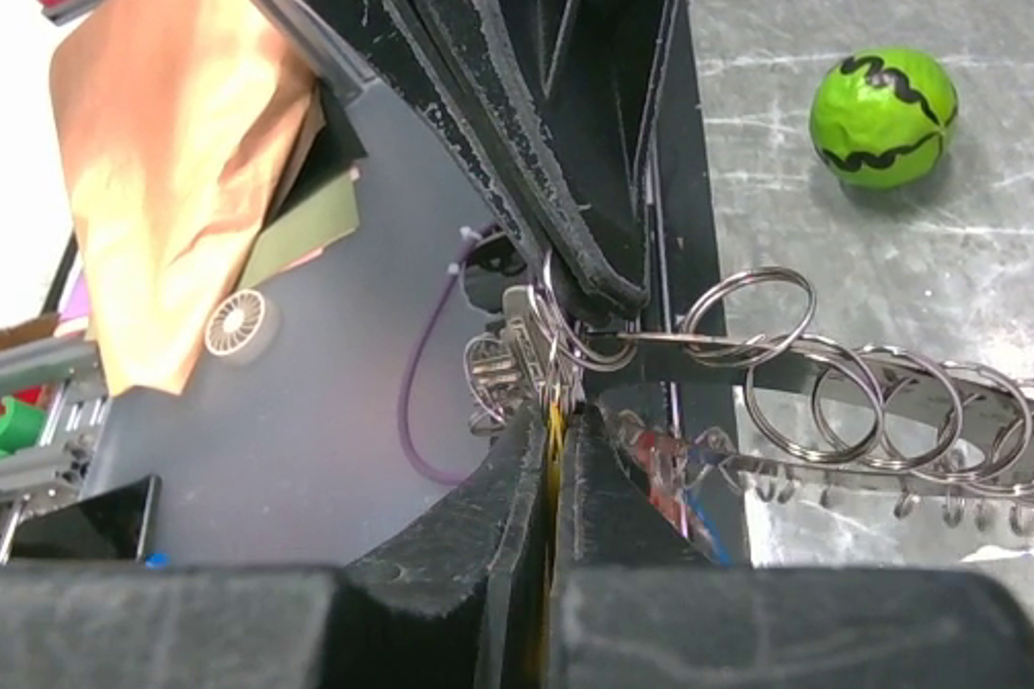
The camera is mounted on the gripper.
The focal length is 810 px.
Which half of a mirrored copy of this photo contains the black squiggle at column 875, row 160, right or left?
Left
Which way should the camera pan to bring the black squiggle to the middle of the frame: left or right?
Right
